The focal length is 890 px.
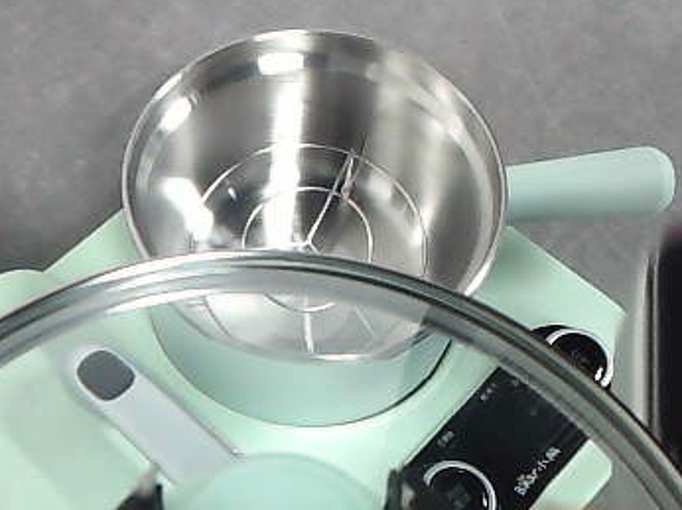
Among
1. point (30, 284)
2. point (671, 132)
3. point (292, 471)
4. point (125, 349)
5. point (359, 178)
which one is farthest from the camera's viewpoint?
point (671, 132)

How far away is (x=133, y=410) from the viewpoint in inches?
12.84

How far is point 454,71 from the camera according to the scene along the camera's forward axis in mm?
588

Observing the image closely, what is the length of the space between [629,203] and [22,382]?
276 mm

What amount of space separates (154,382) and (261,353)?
0.141 feet

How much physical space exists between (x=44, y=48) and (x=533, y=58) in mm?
315

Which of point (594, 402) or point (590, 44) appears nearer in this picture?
point (594, 402)

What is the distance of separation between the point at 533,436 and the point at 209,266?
0.267 meters

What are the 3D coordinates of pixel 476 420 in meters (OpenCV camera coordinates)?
(0.061, 0.075, 0.408)

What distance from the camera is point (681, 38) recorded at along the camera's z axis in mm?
616

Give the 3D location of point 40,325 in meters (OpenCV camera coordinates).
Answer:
(-0.057, 0.014, 0.167)

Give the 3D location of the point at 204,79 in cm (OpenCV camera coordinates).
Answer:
(-6.0, -7.7, 39.2)

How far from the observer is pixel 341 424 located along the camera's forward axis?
1.308 ft

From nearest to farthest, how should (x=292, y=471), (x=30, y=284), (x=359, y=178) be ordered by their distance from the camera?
(x=292, y=471), (x=30, y=284), (x=359, y=178)

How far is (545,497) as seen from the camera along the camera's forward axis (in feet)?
1.297

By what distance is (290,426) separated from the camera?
1.274ft

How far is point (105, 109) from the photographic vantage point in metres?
0.549

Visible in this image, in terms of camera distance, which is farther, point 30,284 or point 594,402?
point 30,284

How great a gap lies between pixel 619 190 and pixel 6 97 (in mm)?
364

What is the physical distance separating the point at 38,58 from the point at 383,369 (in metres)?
0.339

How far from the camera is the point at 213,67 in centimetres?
39.4

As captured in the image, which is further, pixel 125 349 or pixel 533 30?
pixel 533 30

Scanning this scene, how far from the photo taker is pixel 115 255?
1.440 feet
